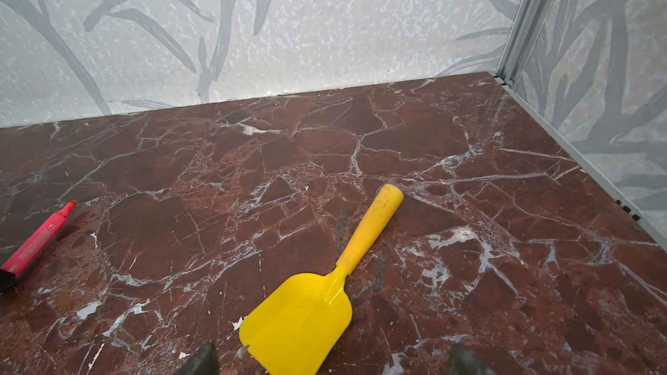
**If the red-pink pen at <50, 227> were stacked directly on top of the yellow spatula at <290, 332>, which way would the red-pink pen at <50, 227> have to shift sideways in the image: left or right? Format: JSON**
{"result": "right"}

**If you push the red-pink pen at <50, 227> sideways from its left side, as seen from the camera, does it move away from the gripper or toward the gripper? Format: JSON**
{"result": "toward the gripper"}

